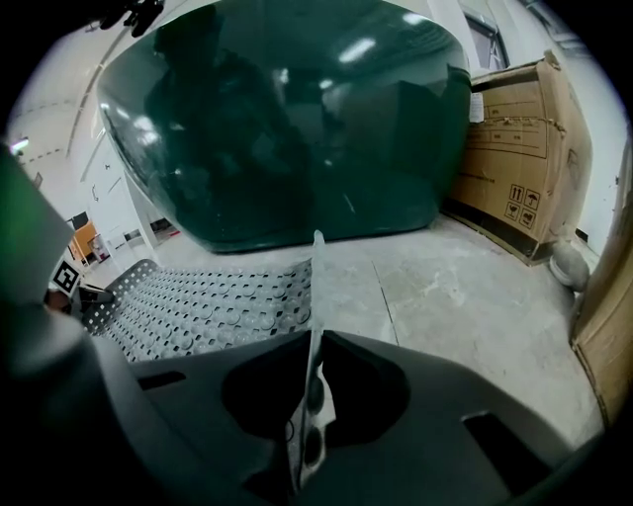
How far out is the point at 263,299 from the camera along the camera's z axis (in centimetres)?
21.6

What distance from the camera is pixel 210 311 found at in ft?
0.658

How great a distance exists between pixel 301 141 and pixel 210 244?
333 millimetres

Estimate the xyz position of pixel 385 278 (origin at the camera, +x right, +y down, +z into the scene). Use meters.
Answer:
(0.116, 0.035, 0.241)

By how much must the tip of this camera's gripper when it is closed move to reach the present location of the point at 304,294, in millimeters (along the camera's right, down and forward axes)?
(-13, 2, 114)

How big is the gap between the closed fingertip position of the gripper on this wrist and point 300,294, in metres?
0.116

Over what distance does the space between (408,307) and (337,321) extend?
0.335ft

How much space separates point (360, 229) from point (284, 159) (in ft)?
0.732

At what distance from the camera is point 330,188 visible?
270 millimetres

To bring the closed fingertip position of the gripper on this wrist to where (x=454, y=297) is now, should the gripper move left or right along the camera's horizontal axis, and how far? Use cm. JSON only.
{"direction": "right", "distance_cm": 22.0}

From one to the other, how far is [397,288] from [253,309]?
0.725 feet

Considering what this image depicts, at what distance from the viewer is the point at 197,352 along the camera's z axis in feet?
0.471

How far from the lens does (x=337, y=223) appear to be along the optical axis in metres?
0.327

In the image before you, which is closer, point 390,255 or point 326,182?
point 326,182

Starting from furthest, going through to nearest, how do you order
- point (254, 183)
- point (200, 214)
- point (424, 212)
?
1. point (424, 212)
2. point (200, 214)
3. point (254, 183)

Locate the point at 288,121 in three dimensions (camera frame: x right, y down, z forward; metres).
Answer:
(-0.045, -0.212, 0.181)

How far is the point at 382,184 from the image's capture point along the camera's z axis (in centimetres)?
27.2

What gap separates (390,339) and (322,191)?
26.5 cm

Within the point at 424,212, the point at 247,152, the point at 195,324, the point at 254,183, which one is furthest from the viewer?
the point at 424,212

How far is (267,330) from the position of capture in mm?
172

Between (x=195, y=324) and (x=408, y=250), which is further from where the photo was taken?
(x=408, y=250)

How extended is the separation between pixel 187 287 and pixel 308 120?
1.275 ft

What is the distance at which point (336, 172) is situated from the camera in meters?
0.250

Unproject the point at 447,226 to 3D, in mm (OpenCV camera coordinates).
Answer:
(428, -102, 395)

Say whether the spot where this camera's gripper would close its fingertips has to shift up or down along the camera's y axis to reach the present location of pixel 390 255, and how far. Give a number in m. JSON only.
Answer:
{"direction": "up", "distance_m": 0.058}

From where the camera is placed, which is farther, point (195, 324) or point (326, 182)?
point (326, 182)

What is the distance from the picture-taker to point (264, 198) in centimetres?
27.0
